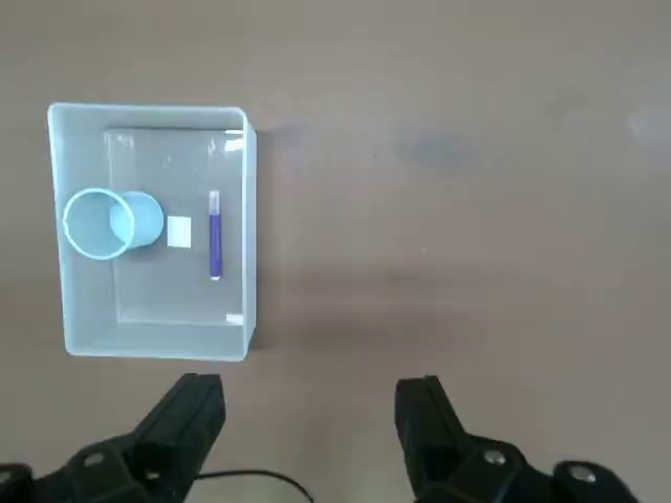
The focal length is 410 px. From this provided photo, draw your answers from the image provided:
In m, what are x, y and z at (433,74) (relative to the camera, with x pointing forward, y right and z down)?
(0.573, 0.135, -0.257)

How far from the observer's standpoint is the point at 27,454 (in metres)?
0.662

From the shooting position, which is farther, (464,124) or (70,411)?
(70,411)

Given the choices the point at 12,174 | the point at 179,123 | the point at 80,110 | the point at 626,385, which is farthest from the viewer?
the point at 626,385

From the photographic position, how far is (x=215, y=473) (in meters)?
0.666

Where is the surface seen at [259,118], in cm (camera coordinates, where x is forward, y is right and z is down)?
(58.3, -11.4, -19.7)

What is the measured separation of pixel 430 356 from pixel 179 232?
42.9 centimetres

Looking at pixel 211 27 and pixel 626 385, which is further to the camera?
pixel 626 385

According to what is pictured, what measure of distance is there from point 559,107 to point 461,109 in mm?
141

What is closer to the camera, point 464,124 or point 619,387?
point 464,124

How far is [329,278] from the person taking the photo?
0.617 m

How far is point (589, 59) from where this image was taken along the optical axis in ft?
1.868

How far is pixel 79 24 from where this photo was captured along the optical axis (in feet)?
1.849

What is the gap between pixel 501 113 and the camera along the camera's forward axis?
0.581 meters

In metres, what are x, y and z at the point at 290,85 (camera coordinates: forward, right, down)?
(0.576, -0.068, -0.243)

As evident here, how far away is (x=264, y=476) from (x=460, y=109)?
654 millimetres

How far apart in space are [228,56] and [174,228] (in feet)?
0.856

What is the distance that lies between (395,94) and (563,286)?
38.5 centimetres

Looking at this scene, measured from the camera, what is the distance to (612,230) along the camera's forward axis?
1.985ft

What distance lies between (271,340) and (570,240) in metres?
0.481

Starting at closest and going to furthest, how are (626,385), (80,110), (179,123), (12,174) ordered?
(80,110) < (179,123) < (12,174) < (626,385)

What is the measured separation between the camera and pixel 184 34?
565 millimetres

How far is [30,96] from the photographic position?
578mm
